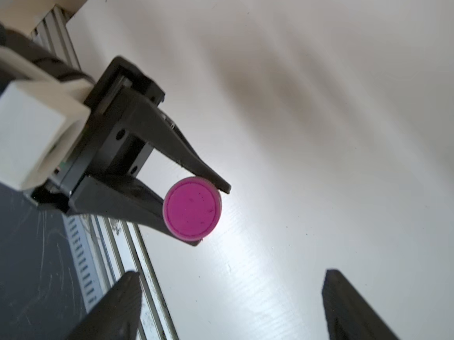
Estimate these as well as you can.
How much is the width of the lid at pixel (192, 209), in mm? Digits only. 36
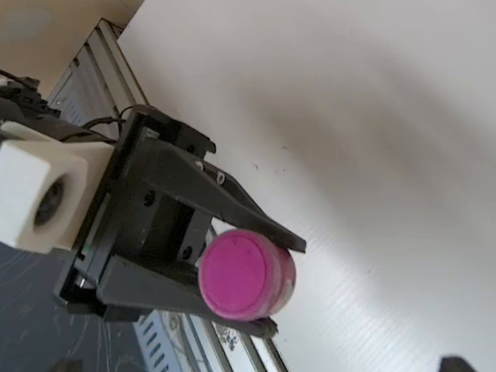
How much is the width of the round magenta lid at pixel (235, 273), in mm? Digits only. 32
